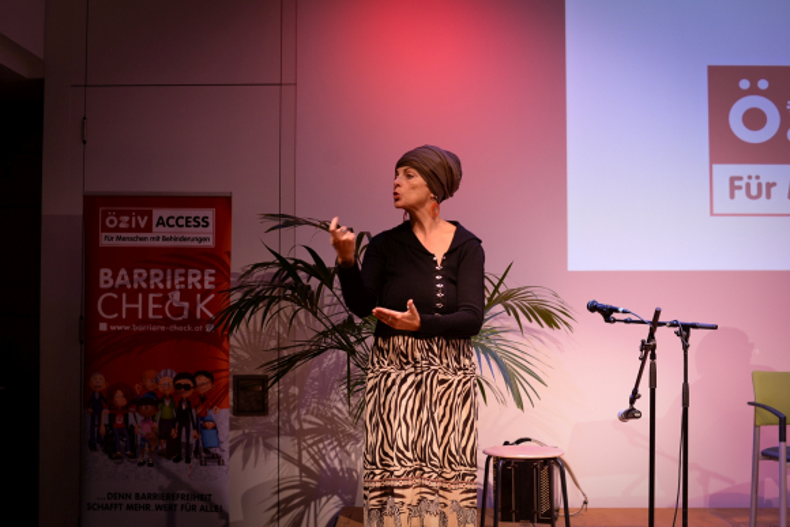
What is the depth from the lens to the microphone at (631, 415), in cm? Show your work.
Opposite edges: (617, 416), (640, 411)
True span parallel to the image plane ≈ 10.2 cm
Span in pixels = √((640 − 617)² + (416 − 411)²) = 24 px
Focal length ≈ 650 px
Distance from the camera = focal length × true span ÷ span in pixels = 650 × 10.2 ÷ 24 = 276.2 cm
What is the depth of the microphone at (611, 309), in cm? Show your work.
Opposite edges: (588, 302), (629, 313)
True span parallel to the image plane ≈ 18.6 cm
Span in pixels = √((629 − 588)² + (313 − 302)²) = 42 px
Distance from the camera = focal length × true span ÷ span in pixels = 650 × 18.6 ÷ 42 = 287.9 cm
